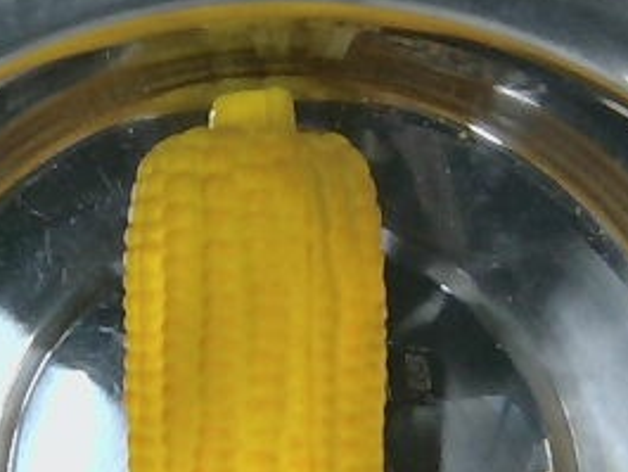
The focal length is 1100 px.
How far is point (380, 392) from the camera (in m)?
0.204
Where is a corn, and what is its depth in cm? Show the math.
Location: (254, 259)
Opposite edges: (129, 434), (380, 434)
Apparent span = 380 − 129 = 251 px
True span ≈ 4.6 cm
Distance = focal length × true span ÷ apparent span = 1100 × 4.6 ÷ 251 = 20.2 cm
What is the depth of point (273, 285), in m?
0.195
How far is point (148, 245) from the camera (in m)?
0.197
